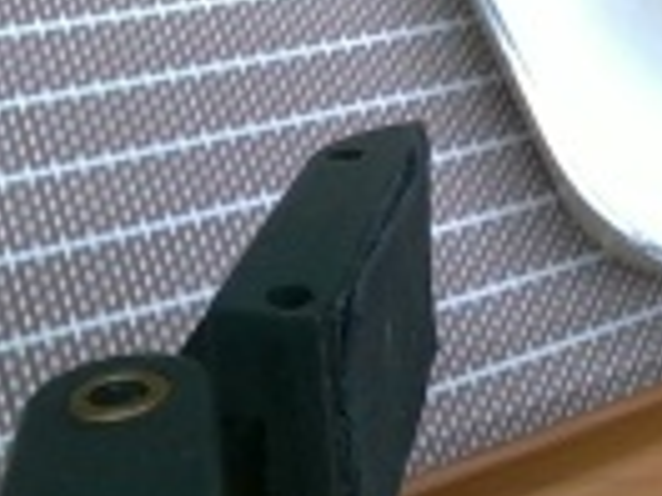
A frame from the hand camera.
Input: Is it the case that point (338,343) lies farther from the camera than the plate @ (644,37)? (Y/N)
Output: N
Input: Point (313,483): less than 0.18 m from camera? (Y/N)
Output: Y
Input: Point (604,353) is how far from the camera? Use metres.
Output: 0.179 m
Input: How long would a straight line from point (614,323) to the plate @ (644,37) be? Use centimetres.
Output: 6.0 cm
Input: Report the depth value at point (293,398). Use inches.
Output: 3.1 in
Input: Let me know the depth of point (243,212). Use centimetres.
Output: 18.0 cm
